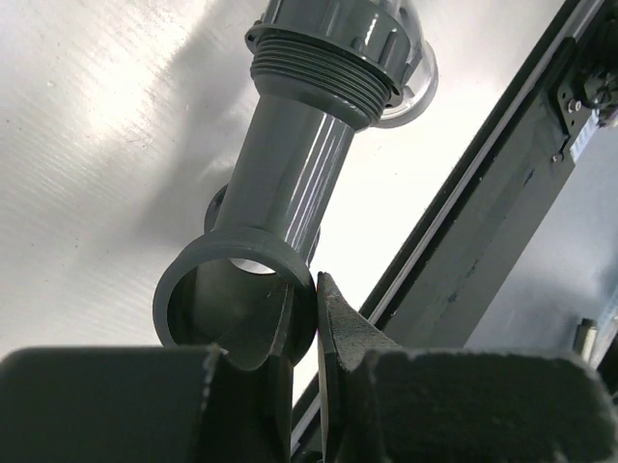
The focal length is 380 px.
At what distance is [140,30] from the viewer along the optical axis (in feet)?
0.598

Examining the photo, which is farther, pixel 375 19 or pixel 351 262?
pixel 351 262

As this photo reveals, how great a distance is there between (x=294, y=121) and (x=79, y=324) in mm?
161

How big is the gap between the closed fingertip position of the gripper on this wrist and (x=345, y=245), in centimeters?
14.3

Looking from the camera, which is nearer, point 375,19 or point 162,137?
point 375,19

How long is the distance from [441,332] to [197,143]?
301 mm

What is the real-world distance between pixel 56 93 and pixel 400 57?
153 mm

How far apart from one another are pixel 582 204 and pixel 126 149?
0.529m

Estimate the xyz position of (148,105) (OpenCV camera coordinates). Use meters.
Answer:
(-0.084, -0.068, 0.193)

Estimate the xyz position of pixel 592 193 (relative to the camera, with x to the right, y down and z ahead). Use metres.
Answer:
(0.367, -0.058, 0.489)

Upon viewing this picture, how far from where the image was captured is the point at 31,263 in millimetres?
184

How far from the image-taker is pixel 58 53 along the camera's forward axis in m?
0.168

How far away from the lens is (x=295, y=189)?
0.477 feet

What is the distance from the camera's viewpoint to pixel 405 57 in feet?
0.495

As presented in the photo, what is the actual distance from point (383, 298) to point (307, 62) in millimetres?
241

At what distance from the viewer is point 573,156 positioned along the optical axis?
435mm

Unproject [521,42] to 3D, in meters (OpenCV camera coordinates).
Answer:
(0.190, -0.176, 0.338)

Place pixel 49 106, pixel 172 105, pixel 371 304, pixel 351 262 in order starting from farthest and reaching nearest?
pixel 371 304, pixel 351 262, pixel 172 105, pixel 49 106

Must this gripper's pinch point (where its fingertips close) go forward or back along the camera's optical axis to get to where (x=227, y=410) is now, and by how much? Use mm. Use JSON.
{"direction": "back", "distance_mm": 108}

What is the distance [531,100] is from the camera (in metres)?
0.369

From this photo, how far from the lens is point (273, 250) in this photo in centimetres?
13.0

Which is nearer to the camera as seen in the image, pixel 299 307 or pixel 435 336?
pixel 299 307

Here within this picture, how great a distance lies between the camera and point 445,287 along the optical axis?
368 millimetres

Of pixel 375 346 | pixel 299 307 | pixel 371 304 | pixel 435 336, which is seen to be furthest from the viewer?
pixel 435 336

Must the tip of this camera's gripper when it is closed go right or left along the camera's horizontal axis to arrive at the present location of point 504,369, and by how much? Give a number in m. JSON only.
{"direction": "right", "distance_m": 0.018}

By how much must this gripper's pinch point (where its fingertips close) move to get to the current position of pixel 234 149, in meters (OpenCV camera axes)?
(-0.044, -0.069, 0.074)

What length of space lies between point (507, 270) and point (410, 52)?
0.338 metres
